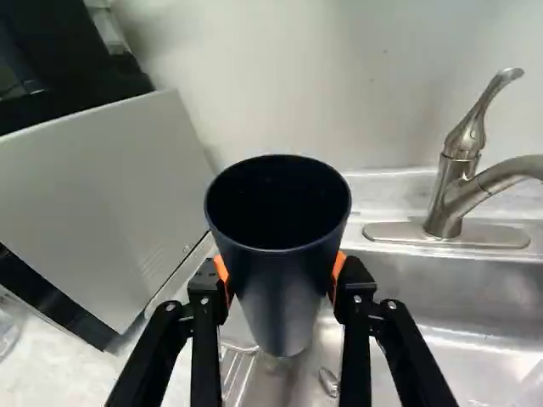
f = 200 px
Along the viewing direction, how far away is the point at (60, 192)? Tell me briefly.
Answer:
About 24.6 cm.
How much distance lies between the point at (453, 15) and the point at (170, 295), point to point? Tell me briefly.
Answer:
approx 64.9 cm
Which has more distance from the camera: the point at (440, 182) or the point at (170, 295)? Tell me briefly.
Answer:
the point at (170, 295)
